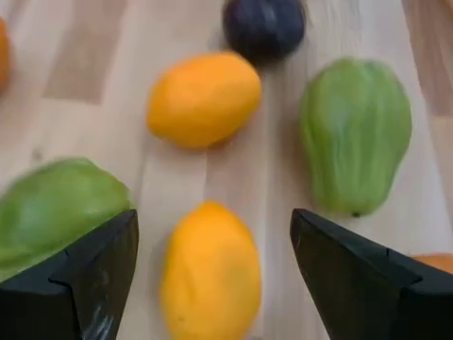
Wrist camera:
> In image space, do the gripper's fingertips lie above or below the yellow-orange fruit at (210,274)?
above
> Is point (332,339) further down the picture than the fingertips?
yes
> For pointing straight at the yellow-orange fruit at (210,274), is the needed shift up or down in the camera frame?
down
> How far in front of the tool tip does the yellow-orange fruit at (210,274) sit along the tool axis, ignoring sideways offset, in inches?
about 1.0 inches
